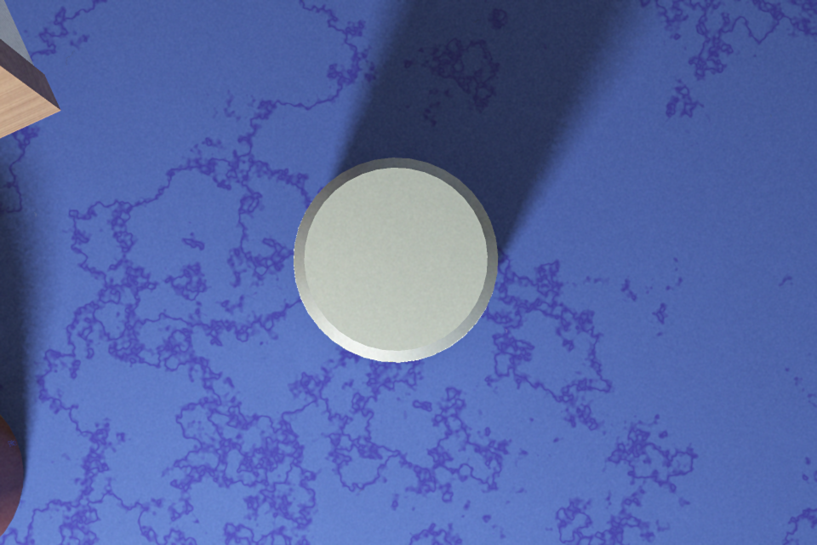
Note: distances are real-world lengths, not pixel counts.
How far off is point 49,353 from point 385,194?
0.612 feet

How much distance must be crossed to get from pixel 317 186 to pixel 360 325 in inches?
4.98

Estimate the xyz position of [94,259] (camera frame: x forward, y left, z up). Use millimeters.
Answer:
(806, 131, 5)

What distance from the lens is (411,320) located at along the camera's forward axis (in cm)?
69.7

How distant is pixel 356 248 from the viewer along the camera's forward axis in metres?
0.70

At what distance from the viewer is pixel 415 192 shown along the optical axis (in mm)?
699

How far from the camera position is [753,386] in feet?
2.65

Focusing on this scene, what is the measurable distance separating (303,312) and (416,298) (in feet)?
0.39

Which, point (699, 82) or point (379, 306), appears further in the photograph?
point (699, 82)

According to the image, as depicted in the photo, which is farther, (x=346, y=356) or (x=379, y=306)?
(x=346, y=356)

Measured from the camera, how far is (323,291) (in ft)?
2.29

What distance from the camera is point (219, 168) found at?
2.652 feet

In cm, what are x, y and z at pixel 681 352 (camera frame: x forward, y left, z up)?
(80.8, -11.4, -3.3)

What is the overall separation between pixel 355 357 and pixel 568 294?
93 millimetres

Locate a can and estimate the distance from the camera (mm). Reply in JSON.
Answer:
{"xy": [396, 260], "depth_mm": 698}

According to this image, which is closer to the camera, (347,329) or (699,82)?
(347,329)

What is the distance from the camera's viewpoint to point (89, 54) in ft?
2.66

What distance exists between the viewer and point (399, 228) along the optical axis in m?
0.70
